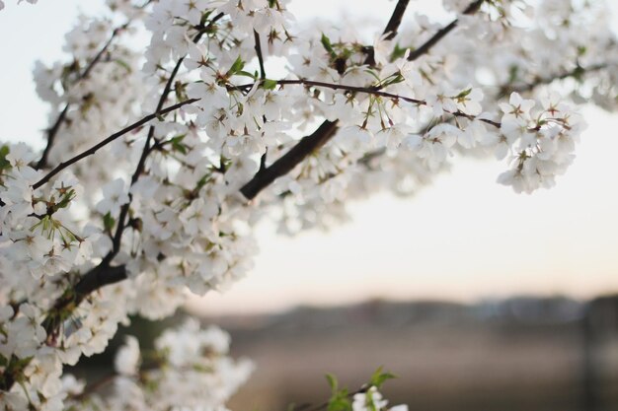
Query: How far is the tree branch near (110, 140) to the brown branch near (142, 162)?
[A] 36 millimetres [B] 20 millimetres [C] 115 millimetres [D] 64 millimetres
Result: C
